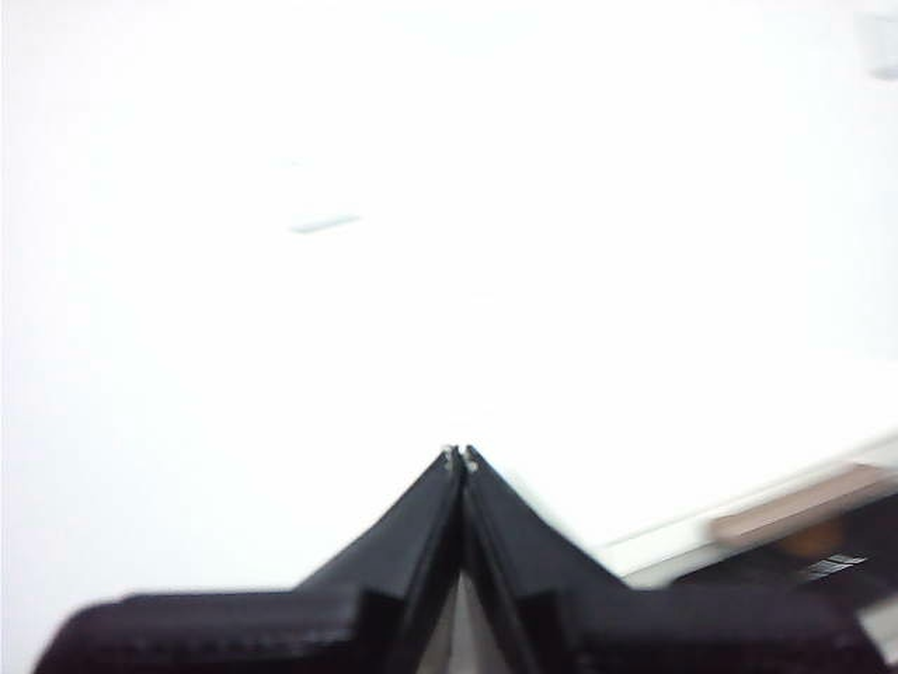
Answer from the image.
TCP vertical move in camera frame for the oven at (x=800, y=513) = down
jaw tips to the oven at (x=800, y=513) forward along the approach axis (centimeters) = 26.3
